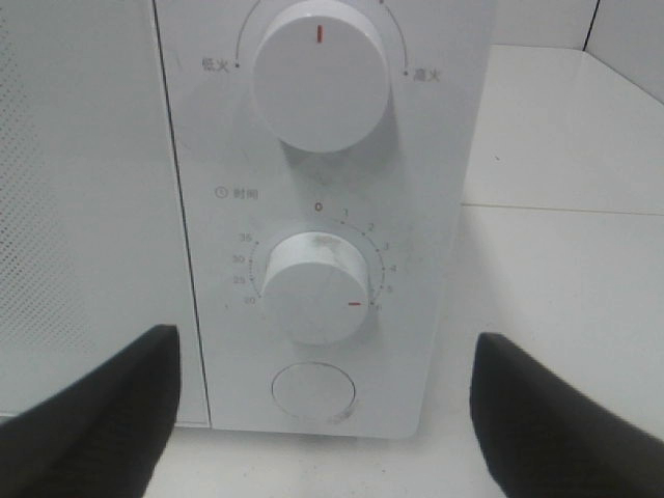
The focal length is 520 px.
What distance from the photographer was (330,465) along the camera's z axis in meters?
0.243

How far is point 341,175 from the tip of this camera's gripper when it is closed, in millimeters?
75

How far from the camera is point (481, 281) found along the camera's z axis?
354mm

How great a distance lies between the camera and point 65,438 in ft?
0.247

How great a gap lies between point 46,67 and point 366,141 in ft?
0.313

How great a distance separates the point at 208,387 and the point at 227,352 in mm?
24

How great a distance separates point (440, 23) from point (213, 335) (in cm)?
13.9

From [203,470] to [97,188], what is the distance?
0.144 m

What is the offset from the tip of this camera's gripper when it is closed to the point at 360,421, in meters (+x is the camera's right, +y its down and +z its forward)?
(0.008, 0.046, 0.114)

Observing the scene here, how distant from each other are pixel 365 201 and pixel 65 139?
0.315ft

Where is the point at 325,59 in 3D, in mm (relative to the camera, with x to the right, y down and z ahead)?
(-2, -43, 132)

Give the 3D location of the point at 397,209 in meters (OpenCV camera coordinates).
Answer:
(0.022, -0.007, 0.173)

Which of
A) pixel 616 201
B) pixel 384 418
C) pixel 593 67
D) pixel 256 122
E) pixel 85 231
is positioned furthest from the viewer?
pixel 593 67

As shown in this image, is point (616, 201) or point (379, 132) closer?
point (379, 132)

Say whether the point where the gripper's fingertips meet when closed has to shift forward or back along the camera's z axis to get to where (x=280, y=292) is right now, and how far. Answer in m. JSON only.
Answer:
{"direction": "forward", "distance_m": 0.056}

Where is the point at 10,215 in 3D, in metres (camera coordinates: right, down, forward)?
(-0.109, -0.005, 0.178)

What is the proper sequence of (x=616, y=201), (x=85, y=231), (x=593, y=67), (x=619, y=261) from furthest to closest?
(x=593, y=67), (x=616, y=201), (x=619, y=261), (x=85, y=231)

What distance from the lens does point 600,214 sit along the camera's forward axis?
1.406 feet

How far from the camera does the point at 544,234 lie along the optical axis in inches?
15.84

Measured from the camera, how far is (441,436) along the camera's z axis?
0.255 metres

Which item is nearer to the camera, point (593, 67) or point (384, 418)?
point (384, 418)

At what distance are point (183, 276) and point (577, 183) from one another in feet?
1.313

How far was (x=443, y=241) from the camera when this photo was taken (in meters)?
0.180

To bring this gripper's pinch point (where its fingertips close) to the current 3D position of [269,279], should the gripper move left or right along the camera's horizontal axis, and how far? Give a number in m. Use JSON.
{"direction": "left", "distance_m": 0.025}

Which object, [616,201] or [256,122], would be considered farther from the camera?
[616,201]

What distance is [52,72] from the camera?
0.497ft

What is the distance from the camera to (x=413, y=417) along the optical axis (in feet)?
0.749
